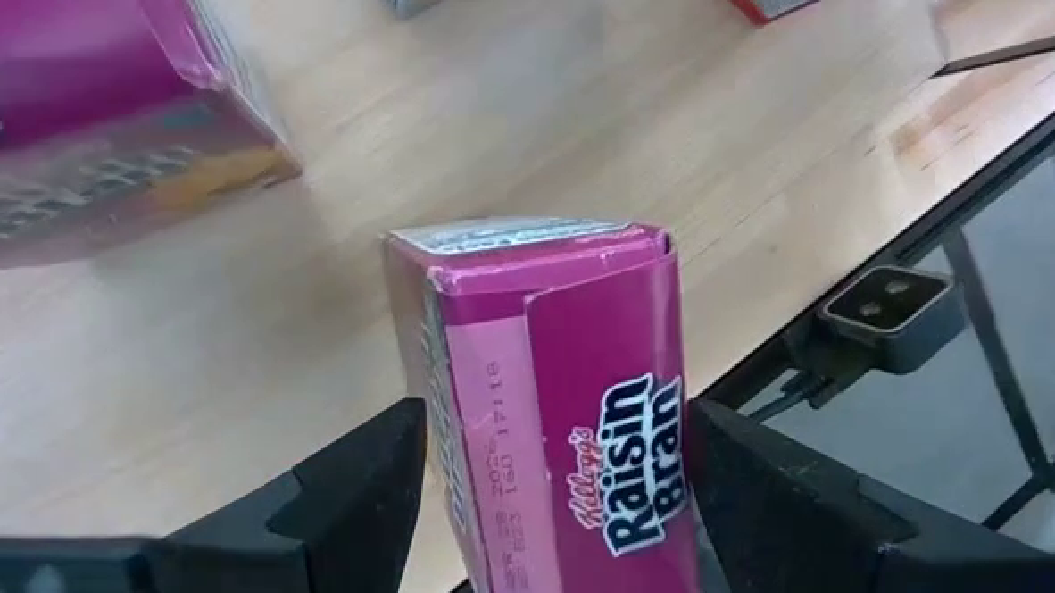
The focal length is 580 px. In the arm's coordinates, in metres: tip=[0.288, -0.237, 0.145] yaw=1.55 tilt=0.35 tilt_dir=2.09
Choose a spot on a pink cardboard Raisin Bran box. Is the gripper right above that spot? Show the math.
Pink cardboard Raisin Bran box: at (107, 125)
Going straight down, the gripper lands at: (564, 427)
Error right in the image ≈ -0.068 m
Error up in the image ≈ 0.051 m
Image right, in the arm's axes = (cos(yaw), sin(yaw)) = (cos(1.55), sin(1.55)) = (0.021, 1.000)
Image up, in the arm's axes = (-sin(yaw), cos(yaw)) = (-1.000, 0.021)
Move = error right × image right + error up × image up = -0.068 × (0.021, 1.000) + 0.051 × (-1.000, 0.021) = (-0.052, -0.067) m
Target = tip + move = (0.288, -0.237) + (-0.052, -0.067) = (0.236, -0.304) m
Distance to move = √((-0.052)² + (-0.067)²) = 0.085 m
Lined up (within 0.02 m)? 0.085 ≥ 0.02, so no
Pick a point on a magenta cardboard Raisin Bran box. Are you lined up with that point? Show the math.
Magenta cardboard Raisin Bran box: at (536, 306)
Going straight down, the gripper lands at: (564, 427)
Error right in the image ≈ -0.012 m
Error up in the image ≈ 0.026 m
Image right, in the arm's axes = (cos(yaw), sin(yaw)) = (cos(1.55), sin(1.55)) = (0.021, 1.000)
Image up, in the arm's axes = (-sin(yaw), cos(yaw)) = (-1.000, 0.021)
Move = error right × image right + error up × image up = -0.012 × (0.021, 1.000) + 0.026 × (-1.000, 0.021) = (-0.026, -0.011) m
Target = tip + move = (0.288, -0.237) + (-0.026, -0.011) = (0.262, -0.248) m
Distance to move = √((-0.026)² + (-0.011)²) = 0.028 m
Lined up (within 0.02 m)? 0.028 ≥ 0.02, so no
